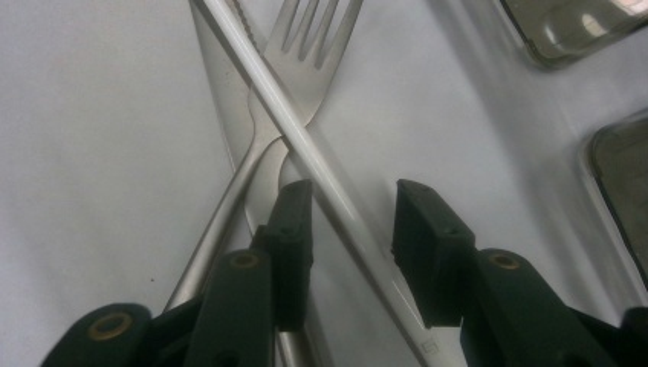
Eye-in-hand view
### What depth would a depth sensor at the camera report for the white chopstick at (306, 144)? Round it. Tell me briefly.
It's 4 inches away.

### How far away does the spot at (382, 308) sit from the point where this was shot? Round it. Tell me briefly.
About 4 inches.

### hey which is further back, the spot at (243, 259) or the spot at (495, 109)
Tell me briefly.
That would be the spot at (495, 109).

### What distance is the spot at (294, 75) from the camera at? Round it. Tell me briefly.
It's roughly 4 inches from the lens.

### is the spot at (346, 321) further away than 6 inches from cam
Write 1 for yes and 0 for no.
0

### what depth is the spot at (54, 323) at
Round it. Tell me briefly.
Roughly 4 inches from the viewpoint.

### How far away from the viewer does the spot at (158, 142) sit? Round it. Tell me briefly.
Roughly 4 inches.

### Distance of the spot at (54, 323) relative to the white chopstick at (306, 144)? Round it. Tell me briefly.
It's about 4 inches.

